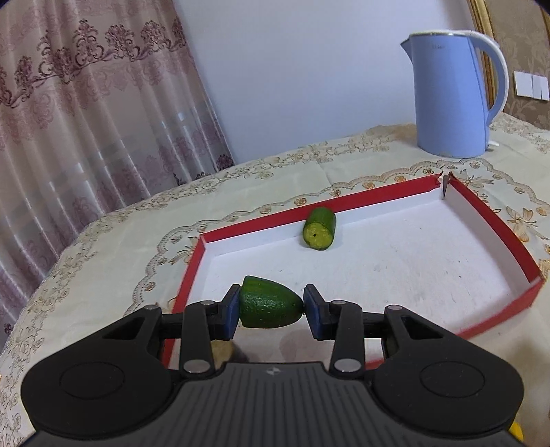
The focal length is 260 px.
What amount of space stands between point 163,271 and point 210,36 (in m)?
1.170

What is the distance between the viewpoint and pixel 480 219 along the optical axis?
20.4cm

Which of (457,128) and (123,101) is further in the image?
(123,101)

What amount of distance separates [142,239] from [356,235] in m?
0.366

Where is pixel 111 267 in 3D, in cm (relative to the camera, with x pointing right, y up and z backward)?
(-28.3, -6.8, -38.4)

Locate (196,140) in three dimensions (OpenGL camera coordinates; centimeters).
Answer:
(-37.0, 42.5, -115.8)

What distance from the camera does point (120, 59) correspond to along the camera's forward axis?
0.722 metres

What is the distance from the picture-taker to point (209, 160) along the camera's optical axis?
1242 millimetres

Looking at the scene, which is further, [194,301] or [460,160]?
[460,160]

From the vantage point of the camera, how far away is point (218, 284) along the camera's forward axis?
273mm

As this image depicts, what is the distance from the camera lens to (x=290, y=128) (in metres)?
1.161

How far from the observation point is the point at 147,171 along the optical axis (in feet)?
2.971

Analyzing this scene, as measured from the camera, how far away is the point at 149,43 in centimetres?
84.4

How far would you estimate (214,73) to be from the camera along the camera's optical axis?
1.077 m

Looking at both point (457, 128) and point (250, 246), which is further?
point (457, 128)

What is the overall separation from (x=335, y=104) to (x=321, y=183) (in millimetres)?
822

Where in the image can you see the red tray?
[495, 220]

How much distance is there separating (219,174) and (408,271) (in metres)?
0.481
